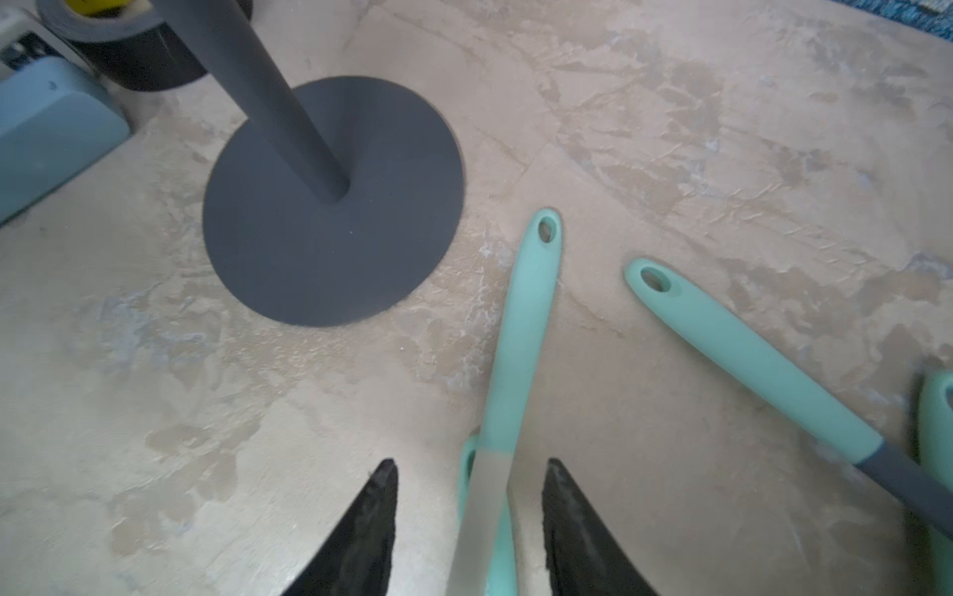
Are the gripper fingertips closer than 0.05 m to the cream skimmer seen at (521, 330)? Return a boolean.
false
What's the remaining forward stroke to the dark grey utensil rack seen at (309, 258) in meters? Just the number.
0.098
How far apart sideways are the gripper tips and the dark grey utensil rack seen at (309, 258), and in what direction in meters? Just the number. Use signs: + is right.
-0.084
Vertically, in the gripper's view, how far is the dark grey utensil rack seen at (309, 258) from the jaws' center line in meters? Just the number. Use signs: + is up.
0.027
